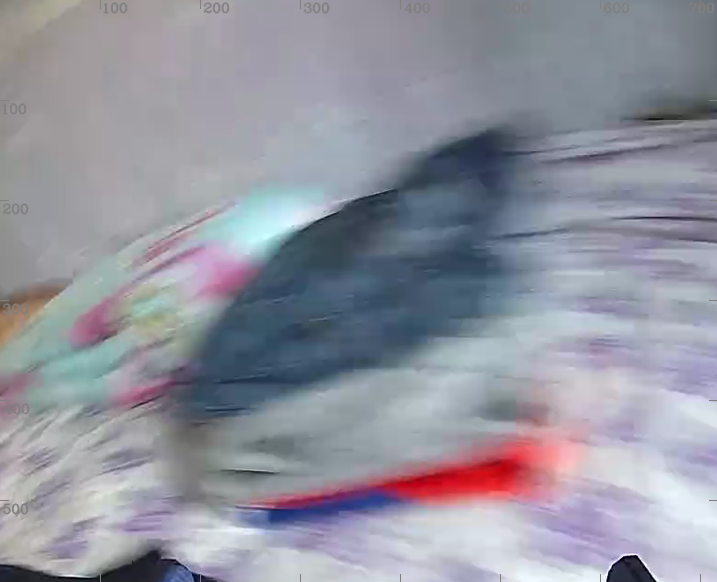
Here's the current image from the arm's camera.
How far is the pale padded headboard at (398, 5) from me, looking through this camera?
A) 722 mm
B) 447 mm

A)

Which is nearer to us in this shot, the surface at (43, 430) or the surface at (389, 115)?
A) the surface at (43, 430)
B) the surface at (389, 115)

A)

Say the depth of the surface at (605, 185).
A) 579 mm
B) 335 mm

A)

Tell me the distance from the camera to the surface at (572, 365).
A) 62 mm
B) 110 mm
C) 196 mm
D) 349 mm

D)

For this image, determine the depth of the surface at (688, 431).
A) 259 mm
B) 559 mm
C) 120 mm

A)

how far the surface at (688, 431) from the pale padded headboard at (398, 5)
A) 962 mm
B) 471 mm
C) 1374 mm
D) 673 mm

D)

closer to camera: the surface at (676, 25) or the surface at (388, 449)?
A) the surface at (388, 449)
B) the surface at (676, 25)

A)

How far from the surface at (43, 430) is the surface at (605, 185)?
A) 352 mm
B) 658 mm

B)

